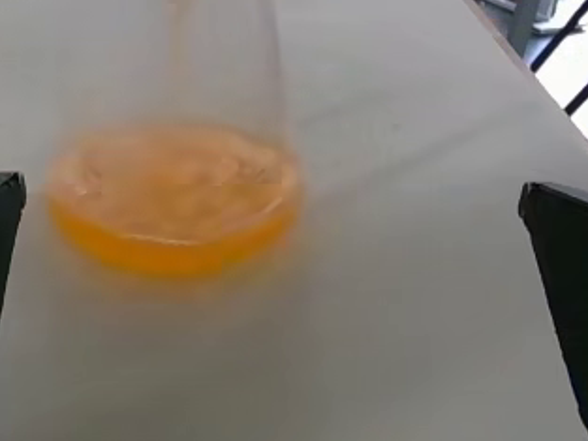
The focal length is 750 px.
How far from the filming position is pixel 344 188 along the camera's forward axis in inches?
11.57

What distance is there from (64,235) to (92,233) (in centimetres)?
1.2

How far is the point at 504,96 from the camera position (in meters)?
0.40

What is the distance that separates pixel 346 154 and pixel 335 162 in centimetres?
1.0

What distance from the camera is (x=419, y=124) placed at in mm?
355

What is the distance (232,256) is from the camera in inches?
9.66

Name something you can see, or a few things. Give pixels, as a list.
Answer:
- bottle (179, 42)

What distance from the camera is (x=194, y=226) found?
24.6 cm

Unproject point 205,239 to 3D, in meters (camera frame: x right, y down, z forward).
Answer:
(-0.029, 0.006, 0.241)

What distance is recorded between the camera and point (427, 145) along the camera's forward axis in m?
0.34

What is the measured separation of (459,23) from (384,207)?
24.4 cm

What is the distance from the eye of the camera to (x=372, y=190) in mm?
295

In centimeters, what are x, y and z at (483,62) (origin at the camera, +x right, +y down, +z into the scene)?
(10.8, -9.1, 43.1)

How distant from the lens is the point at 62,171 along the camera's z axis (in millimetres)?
265
